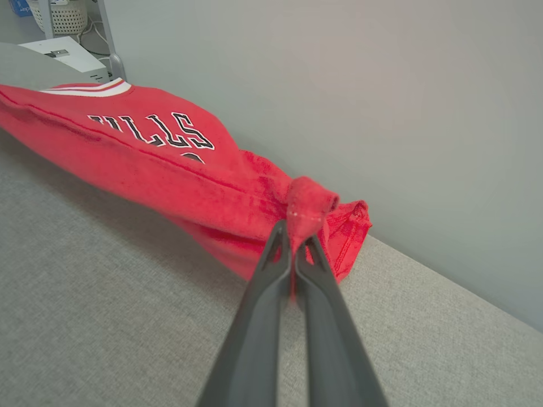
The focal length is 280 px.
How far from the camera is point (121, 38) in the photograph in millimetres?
664

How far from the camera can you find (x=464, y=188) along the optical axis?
38.3 centimetres

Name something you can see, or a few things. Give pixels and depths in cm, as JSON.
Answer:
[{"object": "plain wall", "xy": [431, 85], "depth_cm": 33.6}]

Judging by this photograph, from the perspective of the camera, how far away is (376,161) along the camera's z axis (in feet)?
1.45

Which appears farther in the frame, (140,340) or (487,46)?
(487,46)

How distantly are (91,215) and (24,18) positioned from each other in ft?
6.09

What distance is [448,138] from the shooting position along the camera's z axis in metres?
0.36

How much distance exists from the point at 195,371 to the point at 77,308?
100mm

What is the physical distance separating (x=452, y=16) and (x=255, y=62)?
293mm

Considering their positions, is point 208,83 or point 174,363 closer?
point 174,363

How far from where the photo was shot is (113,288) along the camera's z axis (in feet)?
0.73

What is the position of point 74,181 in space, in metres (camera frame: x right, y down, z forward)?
(-0.198, -0.022, 0.283)

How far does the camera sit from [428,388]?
0.21 m

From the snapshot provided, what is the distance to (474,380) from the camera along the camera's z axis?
0.23 metres

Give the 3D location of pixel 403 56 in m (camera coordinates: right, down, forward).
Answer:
(0.163, -0.183, 0.336)

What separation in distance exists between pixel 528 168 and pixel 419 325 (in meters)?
0.25

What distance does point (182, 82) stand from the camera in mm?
620

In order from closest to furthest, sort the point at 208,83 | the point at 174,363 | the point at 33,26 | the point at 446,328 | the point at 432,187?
the point at 174,363, the point at 446,328, the point at 432,187, the point at 208,83, the point at 33,26
